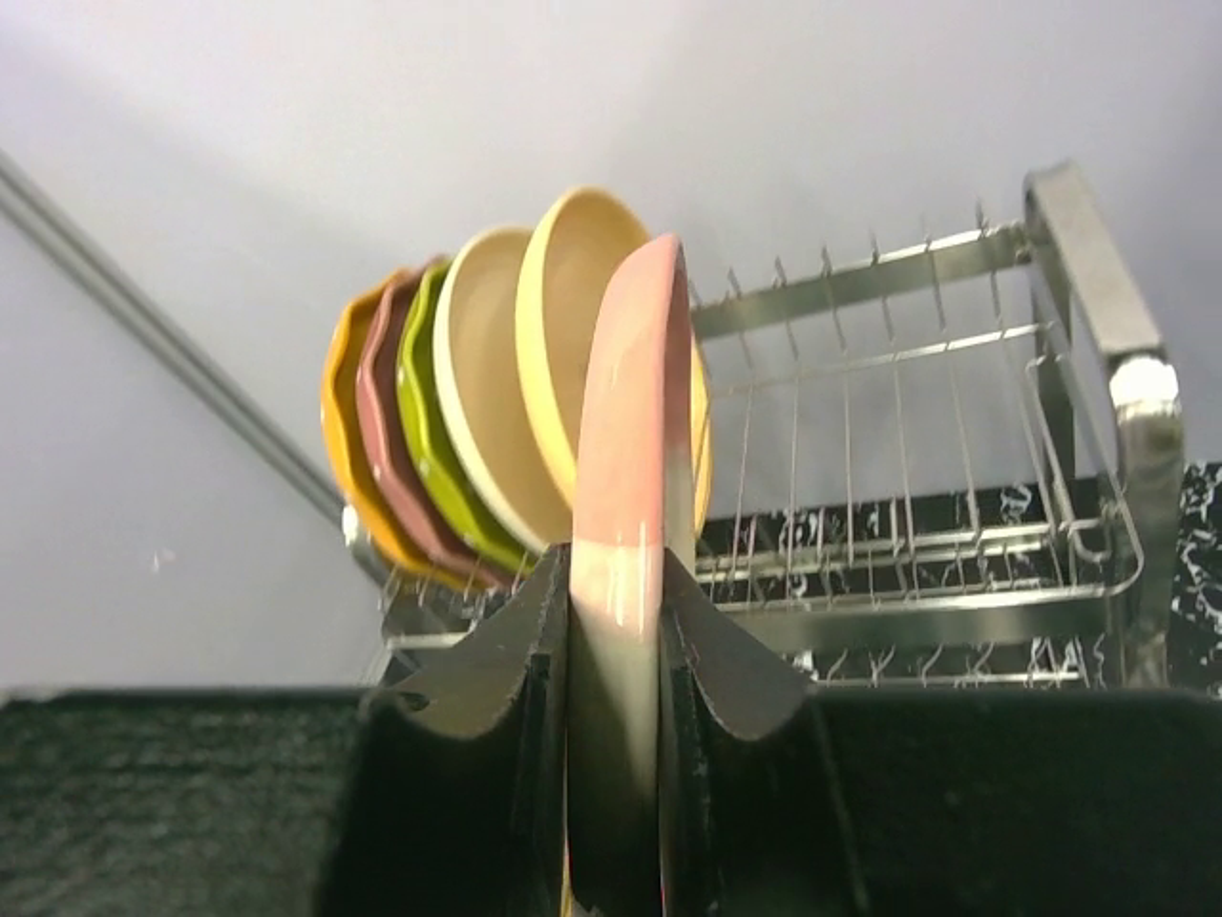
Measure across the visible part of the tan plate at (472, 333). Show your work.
Real size ≈ 15.1 cm
Opposite edges: (473, 239), (516, 538)
Size in the image = sqrt((516 - 473)^2 + (538 - 239)^2) = 302 px
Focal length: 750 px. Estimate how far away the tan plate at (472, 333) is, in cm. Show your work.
Depth = focal length * real size / size in the image = 750 * 15.1 / 302 = 37.5 cm
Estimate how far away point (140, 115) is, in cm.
61.1
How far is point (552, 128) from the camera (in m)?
0.55
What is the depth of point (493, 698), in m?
0.08
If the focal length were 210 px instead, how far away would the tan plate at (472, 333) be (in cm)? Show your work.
Depth = focal length * real size / size in the image = 210 * 15.1 / 302 = 10.5 cm
